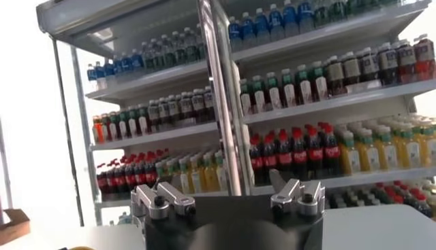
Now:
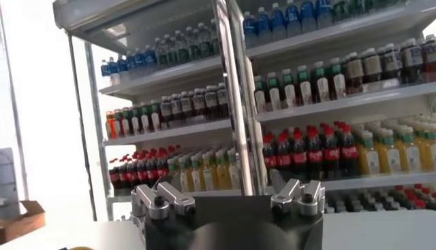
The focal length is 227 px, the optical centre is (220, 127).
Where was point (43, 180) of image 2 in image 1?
[28, 187]
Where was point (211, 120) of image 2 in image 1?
[199, 123]
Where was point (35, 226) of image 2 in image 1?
[18, 234]
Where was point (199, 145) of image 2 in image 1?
[188, 148]
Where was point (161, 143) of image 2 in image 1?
[149, 147]
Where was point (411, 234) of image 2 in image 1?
[381, 227]
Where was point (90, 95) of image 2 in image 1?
[76, 99]
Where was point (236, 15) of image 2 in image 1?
[221, 20]
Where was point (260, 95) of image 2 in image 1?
[246, 98]
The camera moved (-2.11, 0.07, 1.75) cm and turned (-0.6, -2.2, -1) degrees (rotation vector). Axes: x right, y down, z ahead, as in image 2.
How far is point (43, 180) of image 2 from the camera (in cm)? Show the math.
Match in image 1: (28, 187)
Lens distortion: small
With the camera's turn undone = (28, 187) rotated by (0.6, 2.2, 1) degrees = (42, 179)
Shift in x = 42 − 43 = -1 px, too small to triangulate
Depth by eye ≈ 258.8 cm
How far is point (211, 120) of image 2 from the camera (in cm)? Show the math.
Match in image 1: (199, 123)
Lens distortion: small
With the camera's turn undone = (199, 123) rotated by (0.6, 2.2, 1) degrees = (208, 120)
Shift in x = 208 − 211 = -3 px, too small to triangulate
Depth by eye ≈ 124.4 cm
